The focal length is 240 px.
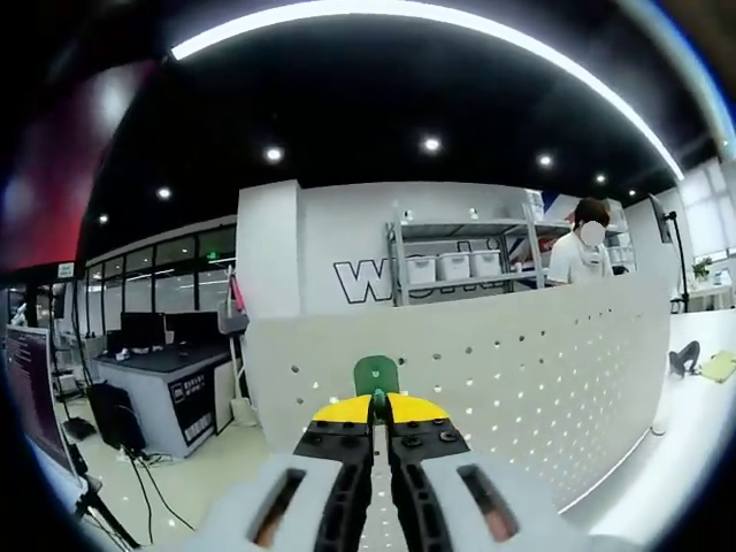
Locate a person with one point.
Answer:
(579, 247)

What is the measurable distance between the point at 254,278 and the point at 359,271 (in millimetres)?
1121

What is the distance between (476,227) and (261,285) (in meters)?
2.284

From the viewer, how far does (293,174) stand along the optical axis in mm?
2688

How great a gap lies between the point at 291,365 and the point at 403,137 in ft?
9.072

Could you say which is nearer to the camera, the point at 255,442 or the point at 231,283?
the point at 255,442

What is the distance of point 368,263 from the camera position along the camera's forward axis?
2.650 metres

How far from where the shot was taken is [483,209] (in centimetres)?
285.5

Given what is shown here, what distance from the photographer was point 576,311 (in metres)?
0.178

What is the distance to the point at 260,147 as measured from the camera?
216.8 centimetres

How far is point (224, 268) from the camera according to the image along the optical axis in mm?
2920

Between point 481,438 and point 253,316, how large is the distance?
2460 millimetres

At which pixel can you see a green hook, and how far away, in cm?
(375, 374), 12.3 cm

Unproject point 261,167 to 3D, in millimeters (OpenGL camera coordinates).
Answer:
(-1364, 1382, -2481)

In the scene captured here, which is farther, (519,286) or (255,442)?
(519,286)

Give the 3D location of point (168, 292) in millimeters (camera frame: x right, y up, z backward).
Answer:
(-3263, -175, -2823)

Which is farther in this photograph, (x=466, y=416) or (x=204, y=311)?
(x=204, y=311)

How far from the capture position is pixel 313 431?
77 mm

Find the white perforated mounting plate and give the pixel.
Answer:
[518, 380]

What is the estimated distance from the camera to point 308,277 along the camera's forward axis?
2.589 m
